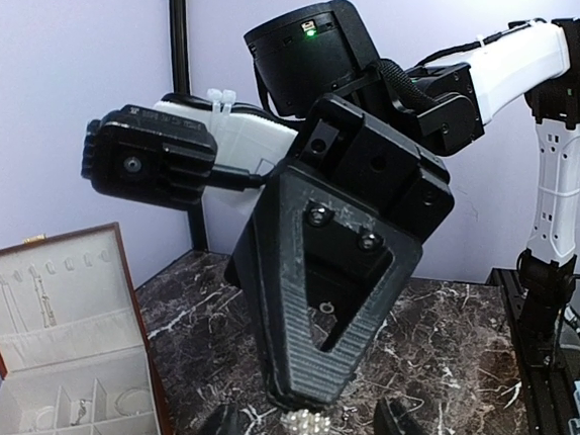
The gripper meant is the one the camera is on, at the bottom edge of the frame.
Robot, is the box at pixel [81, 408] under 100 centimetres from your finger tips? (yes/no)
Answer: Yes
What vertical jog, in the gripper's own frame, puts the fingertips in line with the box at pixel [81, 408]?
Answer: 27.3 centimetres down
